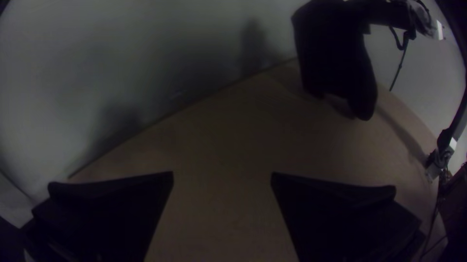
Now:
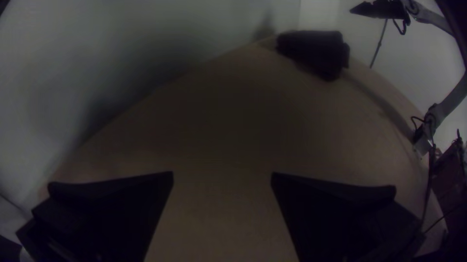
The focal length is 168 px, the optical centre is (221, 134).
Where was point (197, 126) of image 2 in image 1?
[239, 143]
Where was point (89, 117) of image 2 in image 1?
[121, 120]
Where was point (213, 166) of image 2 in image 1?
[255, 182]
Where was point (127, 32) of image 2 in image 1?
[168, 42]
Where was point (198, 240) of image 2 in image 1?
[237, 250]
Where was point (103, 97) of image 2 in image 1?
[138, 103]
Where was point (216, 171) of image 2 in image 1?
[257, 187]
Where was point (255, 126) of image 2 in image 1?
[292, 148]
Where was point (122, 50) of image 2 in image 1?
[162, 58]
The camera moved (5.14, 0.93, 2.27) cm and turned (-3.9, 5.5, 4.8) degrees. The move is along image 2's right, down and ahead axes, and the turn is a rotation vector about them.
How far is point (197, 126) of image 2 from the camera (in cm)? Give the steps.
Match in image 1: (239, 143)
Lens distortion: small
Corrected for the turn = (239, 143) rotated by (3.9, -5.5, -4.8) degrees = (223, 131)
Disparity in x = 223 - 197 = 26 px
Pixels from centre = 223 - 221 = 2 px
Depth = (focal length * move right - pixels from centre * move ahead) / disparity = (168 * 5.14 - 2 * 2.27) / 26 = (863.52 - 4.54) / 26 = 858.98 / 26 = 33.0 cm
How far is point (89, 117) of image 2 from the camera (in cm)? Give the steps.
Match in image 1: (121, 120)
Lens distortion: too large to triangulate
Depth: about 40.8 cm
